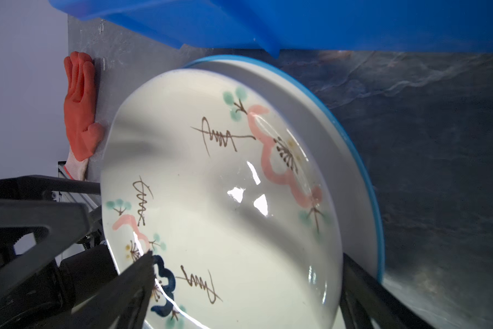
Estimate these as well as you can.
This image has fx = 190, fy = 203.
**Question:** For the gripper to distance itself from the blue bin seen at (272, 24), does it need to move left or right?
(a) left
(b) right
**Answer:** a

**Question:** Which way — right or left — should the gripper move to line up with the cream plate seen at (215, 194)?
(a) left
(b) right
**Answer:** a

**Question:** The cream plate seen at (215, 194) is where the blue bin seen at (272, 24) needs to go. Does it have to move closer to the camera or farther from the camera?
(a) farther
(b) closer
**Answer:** a

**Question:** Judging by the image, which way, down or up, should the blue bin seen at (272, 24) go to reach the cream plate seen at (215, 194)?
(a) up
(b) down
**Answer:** b

